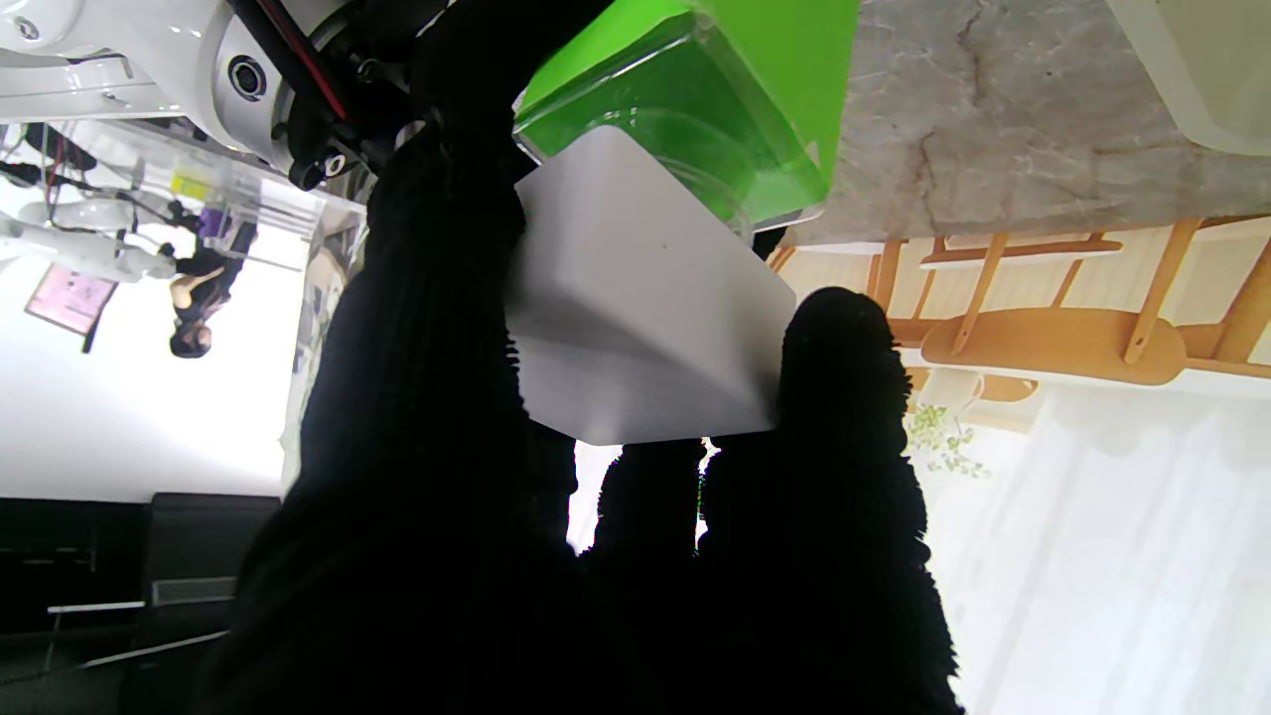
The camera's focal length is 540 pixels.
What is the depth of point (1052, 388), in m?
0.392
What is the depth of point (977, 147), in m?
0.339
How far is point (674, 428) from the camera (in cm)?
11.0
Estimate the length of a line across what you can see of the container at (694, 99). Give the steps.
True span ≈ 7.8 cm
Edge pixels: (531, 80), (840, 126)
Apparent span = sqrt((840 - 531)^2 + (126 - 80)^2) = 312 px
